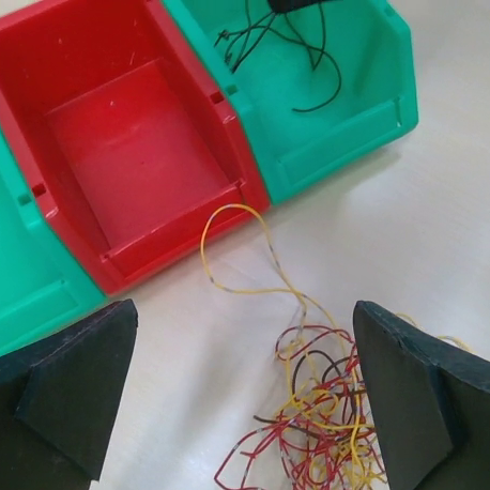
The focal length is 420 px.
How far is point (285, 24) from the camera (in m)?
0.345
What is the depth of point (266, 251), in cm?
29.9
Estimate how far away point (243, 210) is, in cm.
27.1
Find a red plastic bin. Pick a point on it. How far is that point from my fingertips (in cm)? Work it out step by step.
Where the fingertips would meet: pixel (244, 308), depth ≈ 14.9 cm
Red plastic bin: pixel (127, 141), depth ≈ 32.0 cm
Ahead = object depth − fingertip depth = 32.0 − 14.9 = 17.1 cm
Right of the fingertips ≈ -9.6 cm
Down from the fingertips ≈ -10.9 cm
Total distance = √(ahead² + right² + down²) = √(17.1² + (-9.6)² + (-10.9)²) = 22.4 cm
